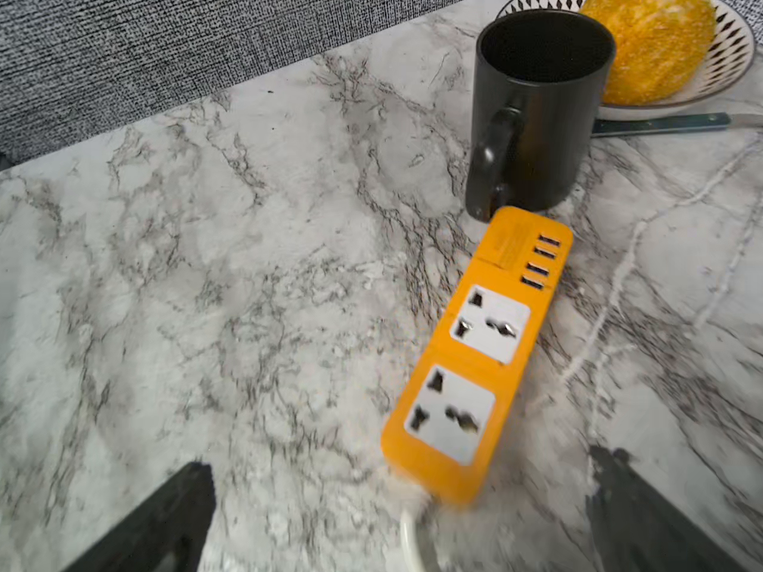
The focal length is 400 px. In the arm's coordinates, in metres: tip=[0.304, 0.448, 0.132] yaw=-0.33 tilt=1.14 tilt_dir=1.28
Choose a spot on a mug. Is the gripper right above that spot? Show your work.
Mug: at (545, 53)
Going straight down, the gripper lands at: (429, 545)
Error right in the picture ≈ 0.087 m
Error up in the picture ≈ 0.245 m
Picture right, in the arm's axes = (cos(yaw), sin(yaw)) = (cos(-0.33), sin(-0.33)) = (0.946, -0.324)
Picture up, in the arm's axes = (-sin(yaw), cos(yaw)) = (0.324, 0.946)
Move = error right × picture right + error up × picture up = 0.087 × (0.946, -0.324) + 0.245 × (0.324, 0.946) = (0.162, 0.204) m
New position = tip + move = (0.304, 0.448) + (0.162, 0.204) = (0.466, 0.652) m
Length of the move = √(0.162² + 0.204²) = 0.260 m
Lined up (within 0.02 m)? 0.260 ≥ 0.02, so no
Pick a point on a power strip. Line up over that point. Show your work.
Power strip: at (446, 423)
Going straight down, the gripper lands at: (429, 545)
Error right in the picture ≈ 0.010 m
Error up in the picture ≈ 0.041 m
Picture right, in the arm's axes = (cos(yaw), sin(yaw)) = (cos(-0.33), sin(-0.33)) = (0.946, -0.324)
Picture up, in the arm's axes = (-sin(yaw), cos(yaw)) = (0.324, 0.946)
Move = error right × picture right + error up × picture up = 0.010 × (0.946, -0.324) + 0.041 × (0.324, 0.946) = (0.023, 0.036) m
New position = tip + move = (0.304, 0.448) + (0.023, 0.036) = (0.327, 0.484) m
Length of the move = √(0.023² + 0.036²) = 0.043 m
Already lined up (within 0.02 m)? 0.043 ≥ 0.02, so no
